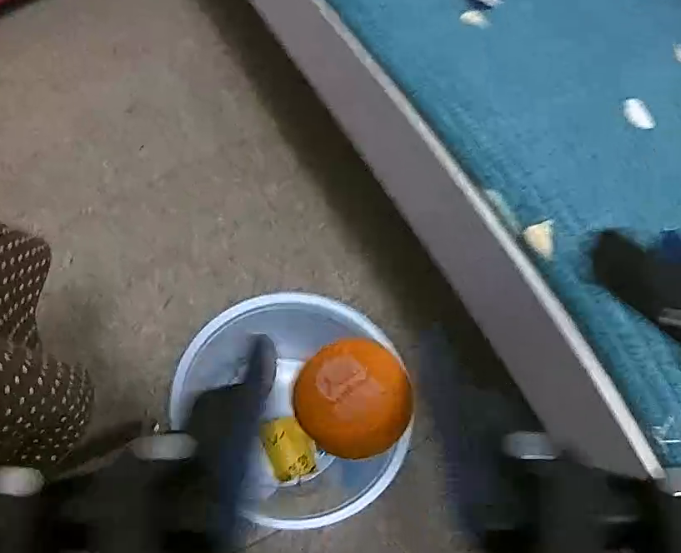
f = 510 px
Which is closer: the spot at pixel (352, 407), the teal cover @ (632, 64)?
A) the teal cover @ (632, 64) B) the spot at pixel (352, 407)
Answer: B)
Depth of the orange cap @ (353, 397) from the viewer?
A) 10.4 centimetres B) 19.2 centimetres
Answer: A)
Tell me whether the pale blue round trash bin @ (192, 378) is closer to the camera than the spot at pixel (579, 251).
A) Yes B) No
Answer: B)
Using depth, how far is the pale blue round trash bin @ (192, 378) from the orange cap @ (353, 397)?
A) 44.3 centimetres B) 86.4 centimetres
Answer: A)
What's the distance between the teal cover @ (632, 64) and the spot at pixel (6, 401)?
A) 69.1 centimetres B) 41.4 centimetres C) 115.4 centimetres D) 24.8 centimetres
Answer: A)
